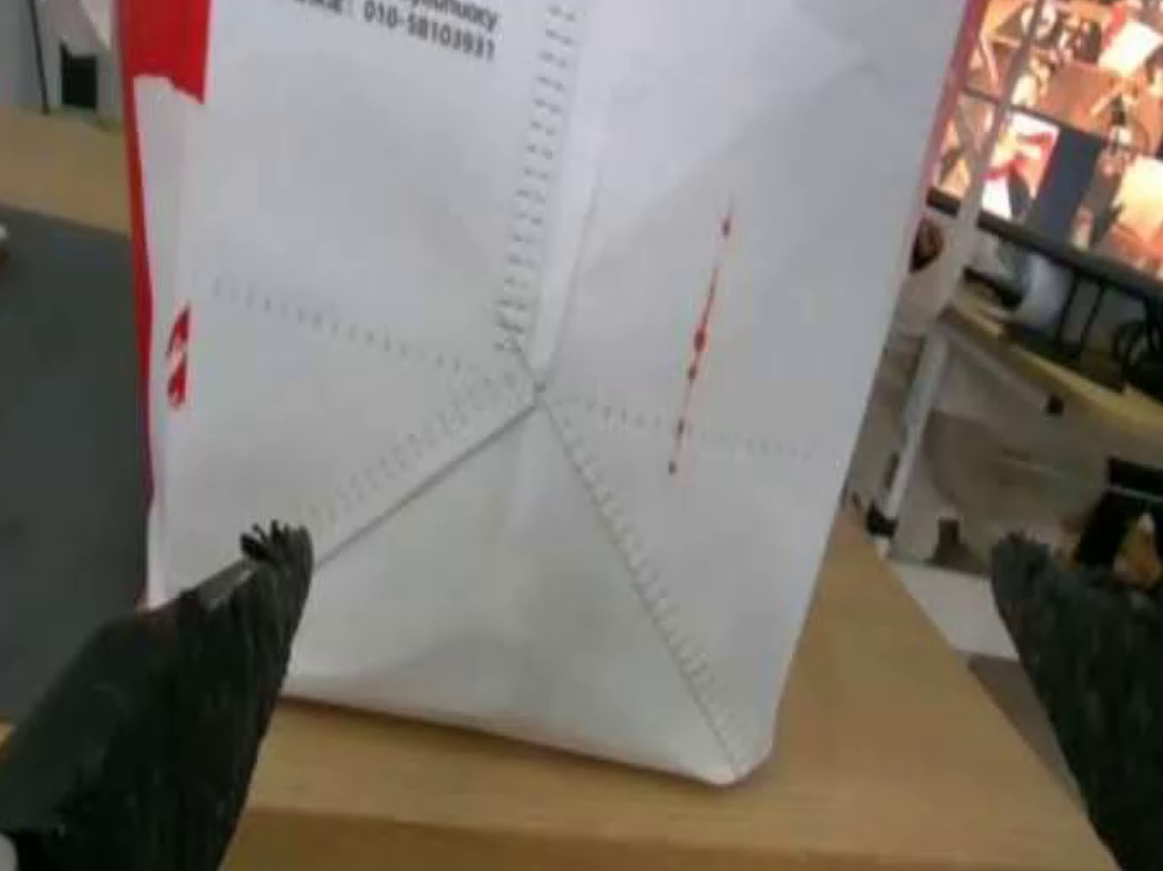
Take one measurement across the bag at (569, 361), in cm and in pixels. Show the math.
Physical size ≈ 21.8 cm
Endpoints: (144, 361), (875, 361)
Size in the image = 875 − 144 = 731 px
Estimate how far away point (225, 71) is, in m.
0.220
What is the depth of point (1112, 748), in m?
0.100
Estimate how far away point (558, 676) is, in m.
0.262
